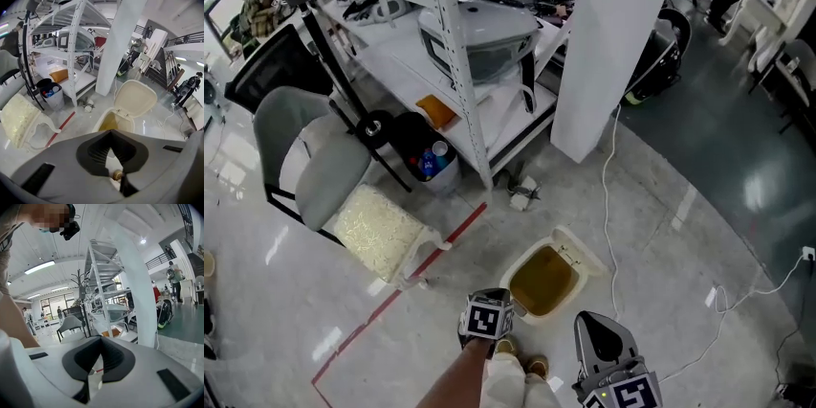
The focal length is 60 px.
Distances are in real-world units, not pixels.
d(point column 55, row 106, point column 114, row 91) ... 87.9 cm
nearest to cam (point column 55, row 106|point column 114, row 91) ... Point column 55, row 106
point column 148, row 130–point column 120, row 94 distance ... 93.8 cm
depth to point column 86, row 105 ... 74.6 cm
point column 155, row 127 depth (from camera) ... 80.8 cm
